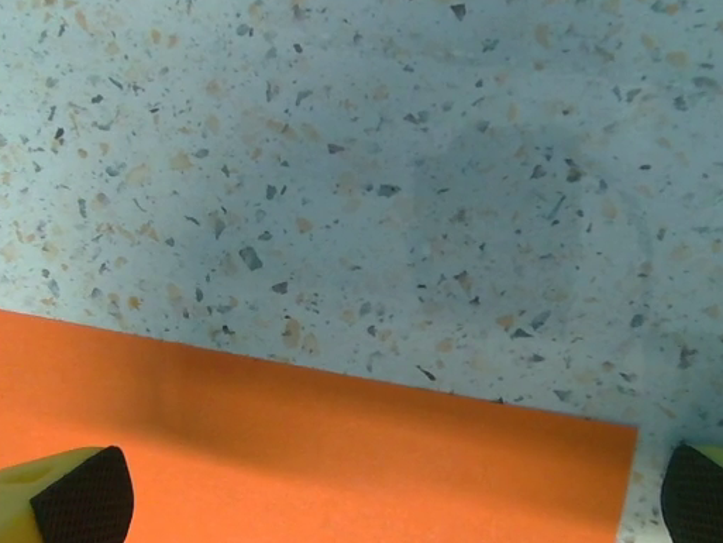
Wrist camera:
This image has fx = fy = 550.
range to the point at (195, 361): 108 millimeters
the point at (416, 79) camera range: 91 millimeters
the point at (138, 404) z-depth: 112 millimeters
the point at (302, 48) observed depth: 95 millimeters
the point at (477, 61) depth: 89 millimeters
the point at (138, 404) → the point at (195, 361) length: 16 millimeters
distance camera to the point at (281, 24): 95 millimeters
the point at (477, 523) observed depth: 99 millimeters
